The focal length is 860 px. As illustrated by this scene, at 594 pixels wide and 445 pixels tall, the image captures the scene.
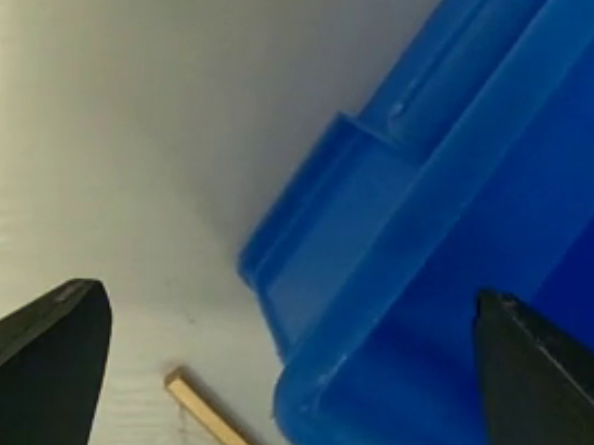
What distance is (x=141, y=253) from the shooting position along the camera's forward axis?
24.2cm

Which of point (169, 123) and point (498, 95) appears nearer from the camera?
point (498, 95)

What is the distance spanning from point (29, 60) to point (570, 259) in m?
0.165

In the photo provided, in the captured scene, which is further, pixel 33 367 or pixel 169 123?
pixel 169 123

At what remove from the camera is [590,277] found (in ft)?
0.817

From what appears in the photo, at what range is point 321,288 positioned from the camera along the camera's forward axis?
19.3cm

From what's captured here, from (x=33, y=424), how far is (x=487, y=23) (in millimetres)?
113

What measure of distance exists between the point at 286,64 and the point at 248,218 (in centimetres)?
4.4

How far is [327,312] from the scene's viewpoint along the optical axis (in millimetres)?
167

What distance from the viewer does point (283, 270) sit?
0.223 metres

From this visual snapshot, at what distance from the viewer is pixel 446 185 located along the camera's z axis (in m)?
0.163

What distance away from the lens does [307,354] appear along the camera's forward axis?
168mm

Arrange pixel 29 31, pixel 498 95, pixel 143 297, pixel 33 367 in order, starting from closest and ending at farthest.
1. pixel 33 367
2. pixel 498 95
3. pixel 29 31
4. pixel 143 297

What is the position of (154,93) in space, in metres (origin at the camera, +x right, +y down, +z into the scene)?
(-0.038, -0.034, 0.229)

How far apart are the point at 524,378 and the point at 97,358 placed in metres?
0.072

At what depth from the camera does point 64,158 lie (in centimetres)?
22.9

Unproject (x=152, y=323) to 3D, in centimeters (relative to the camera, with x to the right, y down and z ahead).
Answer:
(-4.1, 2.9, 24.9)

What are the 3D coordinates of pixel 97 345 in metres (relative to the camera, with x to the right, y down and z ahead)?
(-0.034, 0.021, 0.146)

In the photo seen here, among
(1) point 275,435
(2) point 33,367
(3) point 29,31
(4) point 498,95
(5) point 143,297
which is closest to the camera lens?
(2) point 33,367

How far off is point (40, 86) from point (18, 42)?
0.48 inches

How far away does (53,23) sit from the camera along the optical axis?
21.9 centimetres

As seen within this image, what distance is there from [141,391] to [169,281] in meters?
0.035

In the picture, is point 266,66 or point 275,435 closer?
point 266,66
